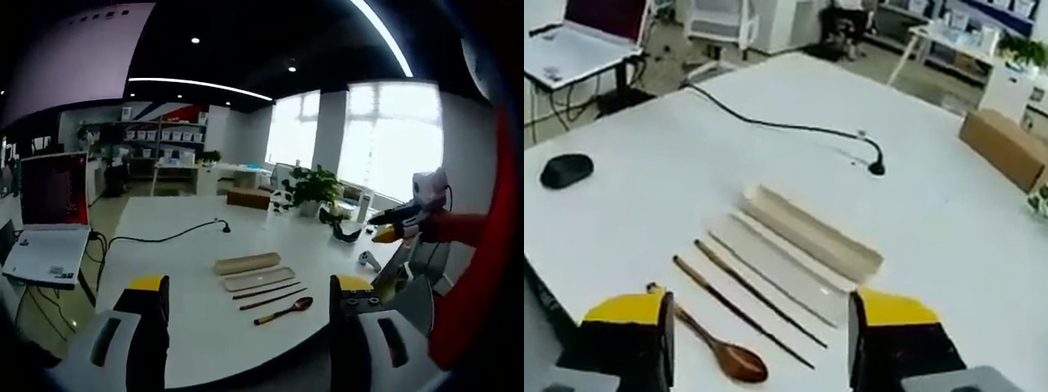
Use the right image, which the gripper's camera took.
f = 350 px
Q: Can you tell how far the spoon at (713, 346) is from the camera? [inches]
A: It's about 14.7 inches away.
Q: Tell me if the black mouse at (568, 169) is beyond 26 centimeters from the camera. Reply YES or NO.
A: YES
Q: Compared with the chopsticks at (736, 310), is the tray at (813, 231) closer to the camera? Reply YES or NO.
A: NO
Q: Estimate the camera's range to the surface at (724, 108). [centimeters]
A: Maybe 83.4 centimeters.
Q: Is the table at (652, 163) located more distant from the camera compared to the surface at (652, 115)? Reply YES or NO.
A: NO
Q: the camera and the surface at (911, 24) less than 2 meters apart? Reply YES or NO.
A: NO
